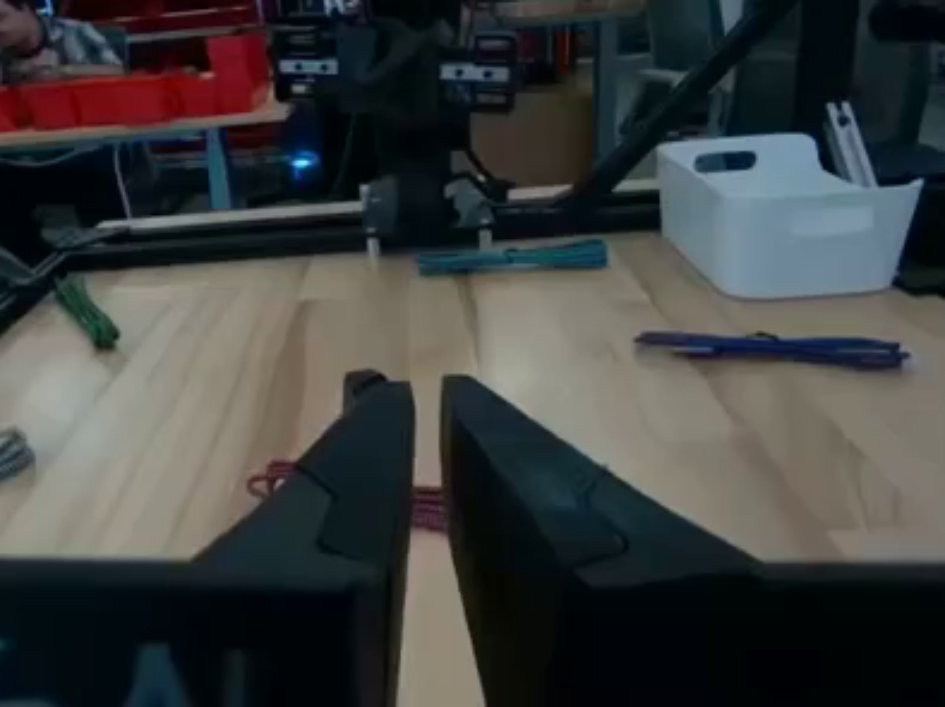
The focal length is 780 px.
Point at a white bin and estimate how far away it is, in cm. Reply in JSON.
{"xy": [785, 231], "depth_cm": 52.7}
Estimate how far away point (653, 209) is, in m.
0.748
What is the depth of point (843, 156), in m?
0.679
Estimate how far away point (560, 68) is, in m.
2.659
